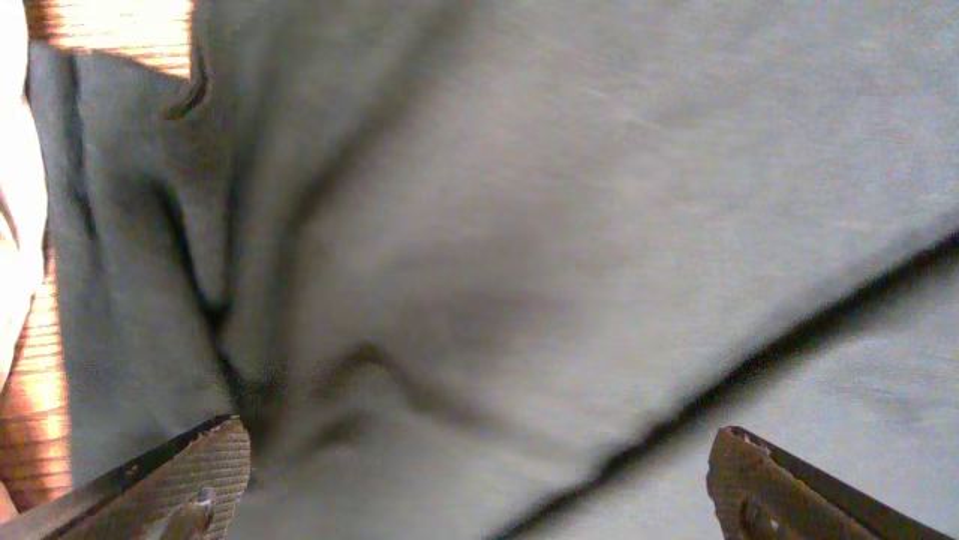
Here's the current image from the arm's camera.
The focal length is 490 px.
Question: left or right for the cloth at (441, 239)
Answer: left

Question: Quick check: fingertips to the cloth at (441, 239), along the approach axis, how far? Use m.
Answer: 0.097 m

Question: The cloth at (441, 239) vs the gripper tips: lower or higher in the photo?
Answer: higher

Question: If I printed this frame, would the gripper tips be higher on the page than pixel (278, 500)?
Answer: yes

